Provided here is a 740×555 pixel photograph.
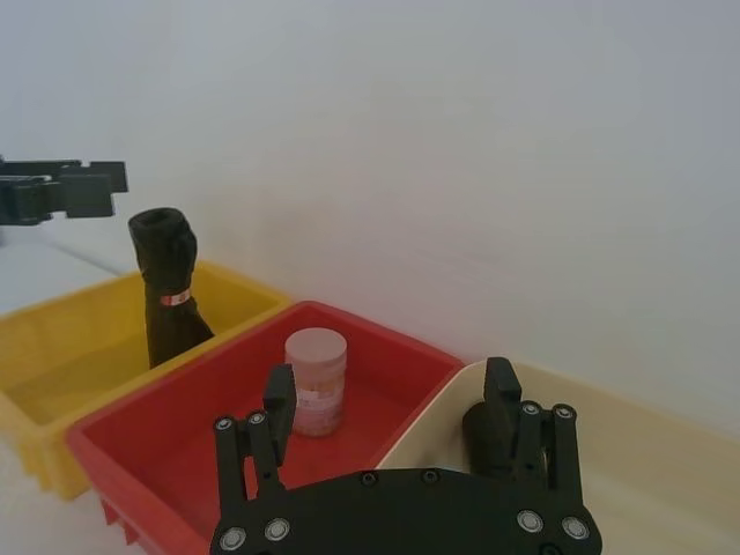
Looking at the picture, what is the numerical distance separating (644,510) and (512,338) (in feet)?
0.520

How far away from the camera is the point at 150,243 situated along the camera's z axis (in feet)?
1.206

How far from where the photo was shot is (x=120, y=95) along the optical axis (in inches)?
20.37

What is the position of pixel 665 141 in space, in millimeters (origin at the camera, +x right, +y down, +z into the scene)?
(178, -82, 273)

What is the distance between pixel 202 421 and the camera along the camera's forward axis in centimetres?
37.2

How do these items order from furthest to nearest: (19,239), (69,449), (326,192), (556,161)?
(19,239) > (326,192) > (556,161) > (69,449)

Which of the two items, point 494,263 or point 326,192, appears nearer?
point 494,263

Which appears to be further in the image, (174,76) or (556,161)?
(174,76)

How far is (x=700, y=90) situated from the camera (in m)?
0.255

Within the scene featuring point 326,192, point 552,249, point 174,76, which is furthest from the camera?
point 174,76

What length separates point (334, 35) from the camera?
36.5 cm

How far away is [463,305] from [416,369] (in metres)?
0.069

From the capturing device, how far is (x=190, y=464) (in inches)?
13.64

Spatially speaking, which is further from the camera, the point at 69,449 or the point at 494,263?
the point at 494,263

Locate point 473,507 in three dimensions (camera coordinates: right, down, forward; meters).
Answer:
(0.023, 0.053, 0.104)

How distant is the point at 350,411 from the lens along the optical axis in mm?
413

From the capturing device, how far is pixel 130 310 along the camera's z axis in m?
0.483

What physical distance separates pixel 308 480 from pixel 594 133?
0.318 metres

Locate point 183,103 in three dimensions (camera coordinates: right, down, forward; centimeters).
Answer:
(-19.8, -18.2, 47.4)

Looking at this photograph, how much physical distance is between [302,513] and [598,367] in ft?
1.019

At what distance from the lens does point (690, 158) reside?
269mm

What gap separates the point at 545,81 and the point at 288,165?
0.240 metres

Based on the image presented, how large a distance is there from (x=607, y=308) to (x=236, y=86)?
37.8 cm
